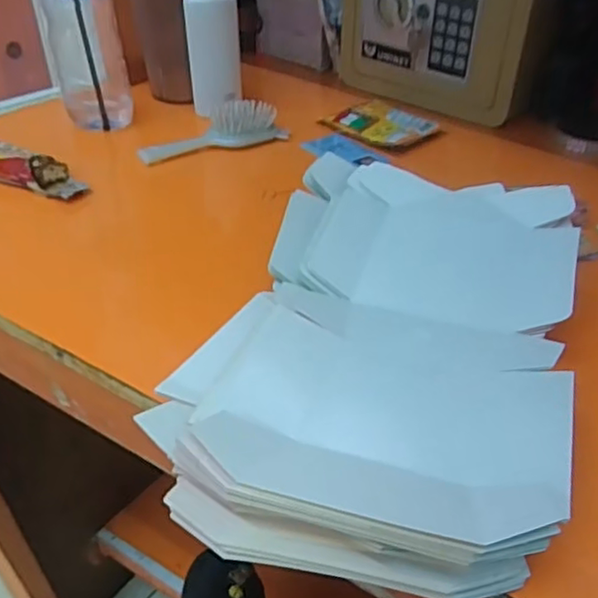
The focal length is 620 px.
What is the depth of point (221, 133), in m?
0.608
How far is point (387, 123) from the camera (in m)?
0.690
